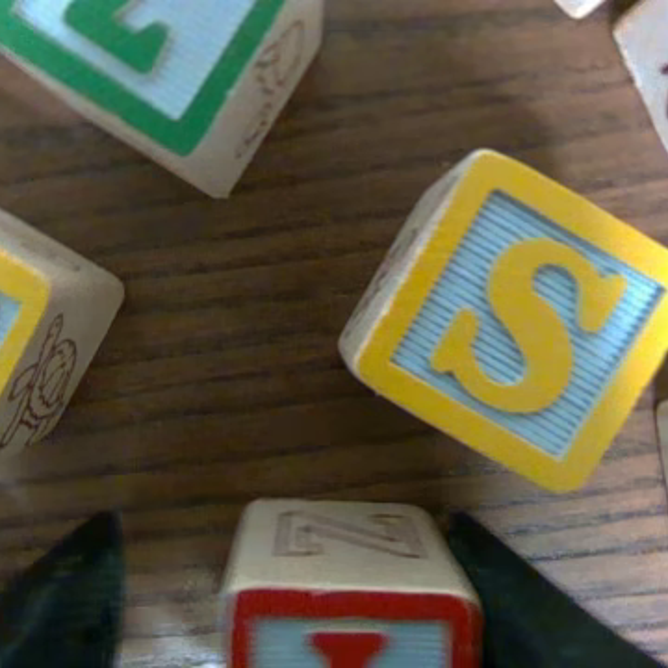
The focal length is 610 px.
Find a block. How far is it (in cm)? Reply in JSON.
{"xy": [524, 308], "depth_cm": 6.7}
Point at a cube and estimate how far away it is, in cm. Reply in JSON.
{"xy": [179, 73], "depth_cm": 6.7}
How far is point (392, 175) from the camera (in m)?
0.096
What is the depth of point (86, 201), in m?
0.098
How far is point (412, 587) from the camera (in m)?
0.070
